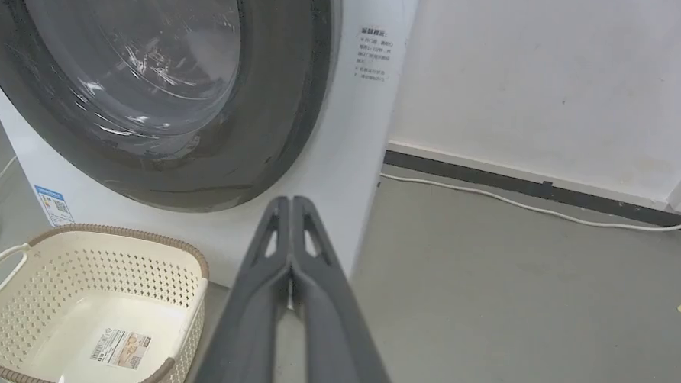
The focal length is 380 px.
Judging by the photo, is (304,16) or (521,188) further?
(521,188)

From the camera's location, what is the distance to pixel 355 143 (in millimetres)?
405

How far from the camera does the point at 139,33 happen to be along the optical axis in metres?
0.436

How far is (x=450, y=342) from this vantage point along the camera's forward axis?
0.673m

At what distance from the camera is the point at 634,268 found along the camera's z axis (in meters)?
0.871

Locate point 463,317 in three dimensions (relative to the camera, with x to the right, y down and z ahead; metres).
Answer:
(0.218, 0.228, 0.717)

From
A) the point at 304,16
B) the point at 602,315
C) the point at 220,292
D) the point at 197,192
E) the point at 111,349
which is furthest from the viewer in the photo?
the point at 602,315

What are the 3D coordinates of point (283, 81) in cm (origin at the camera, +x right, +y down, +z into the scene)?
(-5.1, -9.8, 32.6)

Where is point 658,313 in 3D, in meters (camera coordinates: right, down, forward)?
(0.604, 0.234, 0.785)

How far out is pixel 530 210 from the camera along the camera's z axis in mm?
979

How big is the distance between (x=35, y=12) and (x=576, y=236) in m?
1.104

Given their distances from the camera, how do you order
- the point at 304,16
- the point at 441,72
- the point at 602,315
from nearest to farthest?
the point at 304,16, the point at 602,315, the point at 441,72

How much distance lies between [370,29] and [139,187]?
354 millimetres

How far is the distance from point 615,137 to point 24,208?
1.334 meters

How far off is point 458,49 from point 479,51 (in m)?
0.041

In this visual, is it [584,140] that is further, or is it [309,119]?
[584,140]

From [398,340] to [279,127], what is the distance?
1.536ft

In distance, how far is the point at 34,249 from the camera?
50.5cm

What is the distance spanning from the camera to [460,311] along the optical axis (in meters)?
0.726

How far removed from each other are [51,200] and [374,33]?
659 mm

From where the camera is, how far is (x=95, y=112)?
45.7 centimetres

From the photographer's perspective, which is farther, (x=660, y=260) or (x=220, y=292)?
(x=660, y=260)

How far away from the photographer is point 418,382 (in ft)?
1.997
